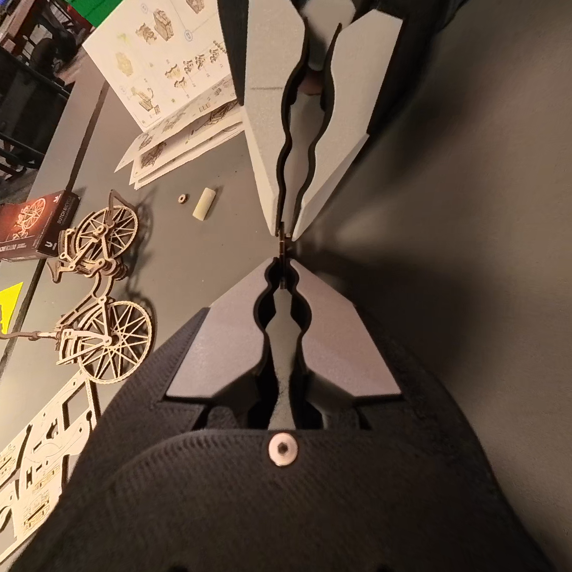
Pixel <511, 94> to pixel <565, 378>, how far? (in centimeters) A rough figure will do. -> 14 centimeters
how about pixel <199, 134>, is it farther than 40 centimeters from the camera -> nope
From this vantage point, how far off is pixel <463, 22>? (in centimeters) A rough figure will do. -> 15 centimeters
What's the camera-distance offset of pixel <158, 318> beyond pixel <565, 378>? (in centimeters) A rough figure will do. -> 11 centimeters
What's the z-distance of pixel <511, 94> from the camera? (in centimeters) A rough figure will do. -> 13 centimeters
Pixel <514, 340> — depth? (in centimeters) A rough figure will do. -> 10 centimeters
